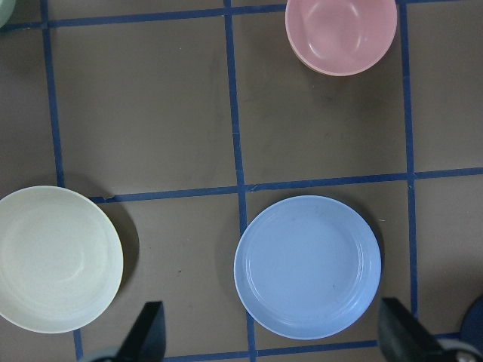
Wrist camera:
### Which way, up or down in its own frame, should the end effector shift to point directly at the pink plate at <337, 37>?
Move up.

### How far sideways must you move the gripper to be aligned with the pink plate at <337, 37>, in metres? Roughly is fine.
My estimate is 0.11 metres right.

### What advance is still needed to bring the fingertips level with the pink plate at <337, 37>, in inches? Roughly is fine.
Roughly 13 inches.

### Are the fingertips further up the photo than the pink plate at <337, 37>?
No.

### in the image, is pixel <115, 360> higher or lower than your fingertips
Pixel <115, 360> is lower in the image.

